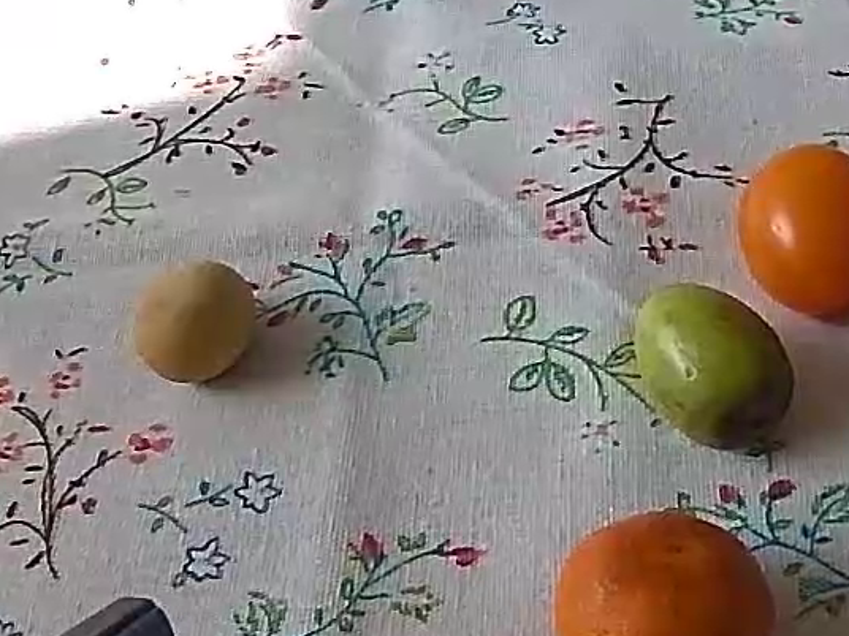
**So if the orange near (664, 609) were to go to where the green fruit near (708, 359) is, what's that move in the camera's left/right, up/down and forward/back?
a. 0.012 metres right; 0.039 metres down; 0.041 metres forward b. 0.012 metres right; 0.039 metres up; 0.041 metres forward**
b. 0.012 metres right; 0.039 metres up; 0.041 metres forward

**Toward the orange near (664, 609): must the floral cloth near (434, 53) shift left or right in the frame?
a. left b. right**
b. right

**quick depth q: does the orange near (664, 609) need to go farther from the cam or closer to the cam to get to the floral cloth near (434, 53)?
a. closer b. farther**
b. farther

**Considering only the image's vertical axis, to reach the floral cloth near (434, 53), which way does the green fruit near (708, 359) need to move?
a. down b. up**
b. up

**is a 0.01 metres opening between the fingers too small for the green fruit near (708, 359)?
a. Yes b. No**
a. Yes

